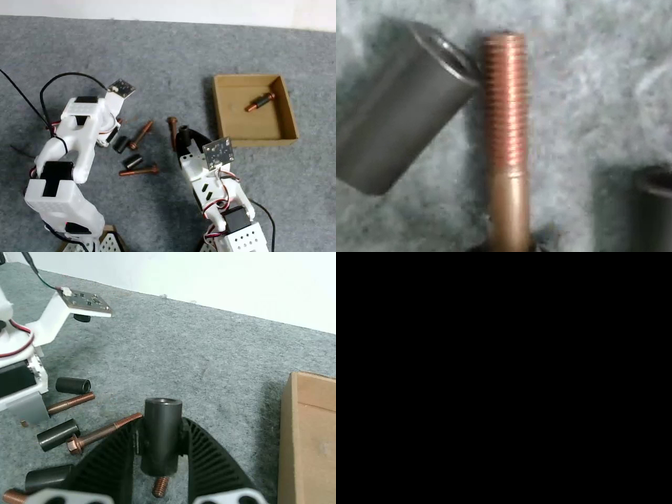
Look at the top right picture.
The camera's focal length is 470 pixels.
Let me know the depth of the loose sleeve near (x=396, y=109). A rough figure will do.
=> Depth: 0.09 meters.
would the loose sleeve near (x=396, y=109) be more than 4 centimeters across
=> no
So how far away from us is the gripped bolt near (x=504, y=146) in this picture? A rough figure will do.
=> That's 0.10 meters.
